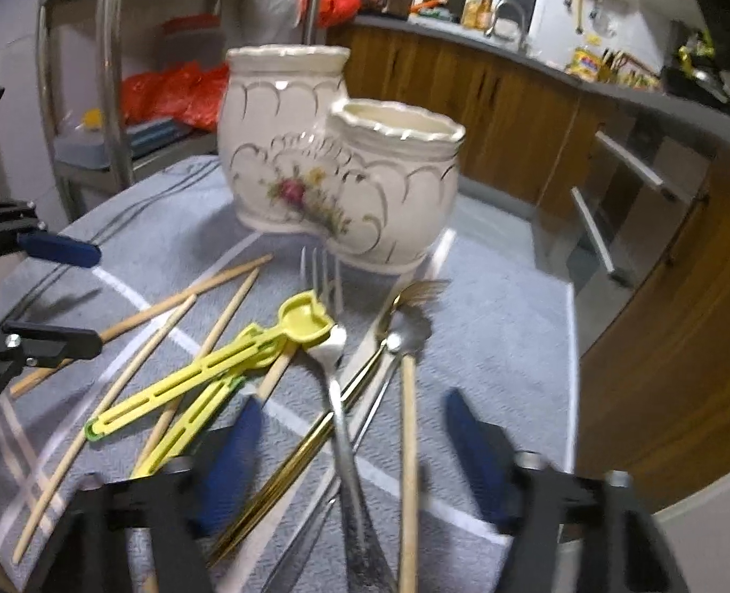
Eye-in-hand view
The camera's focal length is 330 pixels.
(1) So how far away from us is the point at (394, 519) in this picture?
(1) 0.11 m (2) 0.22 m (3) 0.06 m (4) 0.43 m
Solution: (1)
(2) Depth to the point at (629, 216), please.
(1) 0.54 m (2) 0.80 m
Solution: (1)
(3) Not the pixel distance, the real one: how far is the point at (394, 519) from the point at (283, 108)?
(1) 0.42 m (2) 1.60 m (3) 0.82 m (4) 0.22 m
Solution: (4)
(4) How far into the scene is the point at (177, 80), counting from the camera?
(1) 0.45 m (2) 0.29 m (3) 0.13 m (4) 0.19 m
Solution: (1)
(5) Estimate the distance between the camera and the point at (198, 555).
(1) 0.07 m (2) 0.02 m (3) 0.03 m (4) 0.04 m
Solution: (4)
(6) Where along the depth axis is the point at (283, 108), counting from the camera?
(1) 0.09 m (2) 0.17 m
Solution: (2)
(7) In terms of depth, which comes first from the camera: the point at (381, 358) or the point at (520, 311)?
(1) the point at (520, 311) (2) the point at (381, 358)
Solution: (2)
